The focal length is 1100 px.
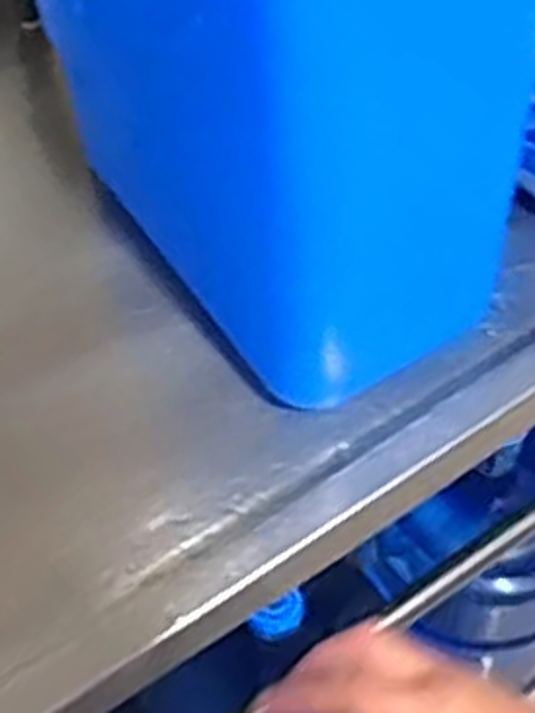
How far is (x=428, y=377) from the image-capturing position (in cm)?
69.2

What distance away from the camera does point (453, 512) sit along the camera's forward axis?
1180mm

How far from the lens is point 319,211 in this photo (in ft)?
2.06

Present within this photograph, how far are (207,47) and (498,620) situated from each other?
0.95 m

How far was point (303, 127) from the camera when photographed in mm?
601

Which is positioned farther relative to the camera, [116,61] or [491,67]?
[116,61]

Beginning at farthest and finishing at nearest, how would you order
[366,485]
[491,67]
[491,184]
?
1. [366,485]
2. [491,184]
3. [491,67]

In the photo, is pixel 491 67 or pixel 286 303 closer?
pixel 491 67

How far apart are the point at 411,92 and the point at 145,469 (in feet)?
0.92

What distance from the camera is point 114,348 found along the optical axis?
74.4 centimetres

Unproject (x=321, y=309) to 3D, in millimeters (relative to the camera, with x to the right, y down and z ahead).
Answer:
(32, -29, 662)

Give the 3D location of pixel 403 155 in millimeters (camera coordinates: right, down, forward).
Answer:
(75, -112, 603)

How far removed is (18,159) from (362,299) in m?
0.48

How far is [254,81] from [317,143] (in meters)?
0.05

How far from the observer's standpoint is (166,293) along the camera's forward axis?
29.79 inches

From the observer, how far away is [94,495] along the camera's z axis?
0.68 meters

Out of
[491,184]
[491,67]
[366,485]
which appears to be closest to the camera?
[491,67]

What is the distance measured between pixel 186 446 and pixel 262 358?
0.240 ft

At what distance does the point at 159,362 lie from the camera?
2.411ft

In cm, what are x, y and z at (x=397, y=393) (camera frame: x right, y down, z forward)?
(8.0, 2.1, 68.8)

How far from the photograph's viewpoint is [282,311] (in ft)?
2.18

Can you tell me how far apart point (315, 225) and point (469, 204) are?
88 mm
